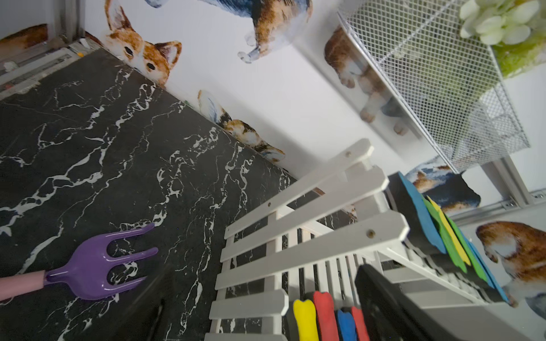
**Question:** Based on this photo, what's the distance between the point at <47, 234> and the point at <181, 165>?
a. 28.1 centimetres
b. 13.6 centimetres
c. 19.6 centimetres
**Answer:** c

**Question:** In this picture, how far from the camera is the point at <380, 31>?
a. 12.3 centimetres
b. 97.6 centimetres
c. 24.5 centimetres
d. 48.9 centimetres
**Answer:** c

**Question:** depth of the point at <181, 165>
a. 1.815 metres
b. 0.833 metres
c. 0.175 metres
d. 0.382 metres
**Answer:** d

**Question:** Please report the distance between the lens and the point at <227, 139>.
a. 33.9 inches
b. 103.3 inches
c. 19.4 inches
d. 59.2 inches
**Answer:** c

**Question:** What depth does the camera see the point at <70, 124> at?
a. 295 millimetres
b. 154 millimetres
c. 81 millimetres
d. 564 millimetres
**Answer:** a

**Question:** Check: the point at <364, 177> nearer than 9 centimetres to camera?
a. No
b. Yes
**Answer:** a

